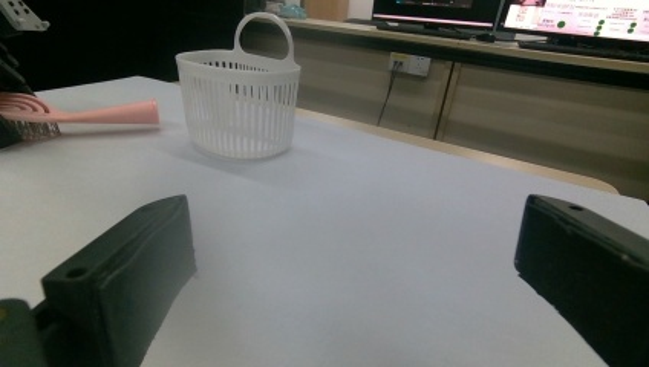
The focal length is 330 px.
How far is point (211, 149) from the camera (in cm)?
35.3
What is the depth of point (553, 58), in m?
1.181
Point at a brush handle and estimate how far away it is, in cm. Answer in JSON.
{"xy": [107, 115], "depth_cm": 37.5}
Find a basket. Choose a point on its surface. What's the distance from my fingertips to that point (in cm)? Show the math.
Where the fingertips would meet: pixel (350, 202), depth ≈ 11.2 cm
Basket: pixel (238, 104), depth ≈ 31.9 cm
Ahead = object depth - fingertip depth = 31.9 - 11.2 = 20.7 cm
Right of the fingertips ≈ -9.1 cm
Down from the fingertips ≈ -8.2 cm
Distance = √(ahead² + right² + down²) = √(20.7² + (-9.1)² + (-8.2)²) = 24.1 cm
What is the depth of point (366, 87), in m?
1.554
